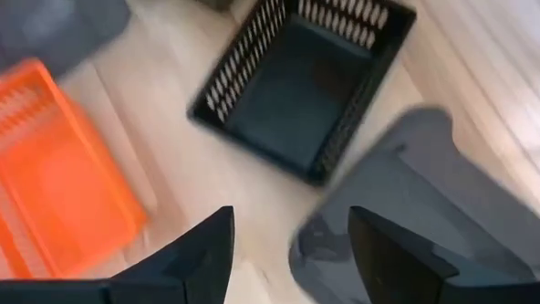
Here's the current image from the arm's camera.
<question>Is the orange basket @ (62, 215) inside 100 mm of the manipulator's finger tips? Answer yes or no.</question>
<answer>no</answer>
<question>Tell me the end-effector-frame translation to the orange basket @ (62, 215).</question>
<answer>left: 192 mm, down: 74 mm, forward: 129 mm</answer>
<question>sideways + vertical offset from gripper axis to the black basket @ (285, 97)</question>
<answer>right: 3 mm, up: 21 mm</answer>
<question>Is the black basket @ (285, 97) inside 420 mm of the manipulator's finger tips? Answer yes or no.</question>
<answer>yes</answer>
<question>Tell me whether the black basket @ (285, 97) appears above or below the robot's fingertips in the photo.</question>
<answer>above</answer>
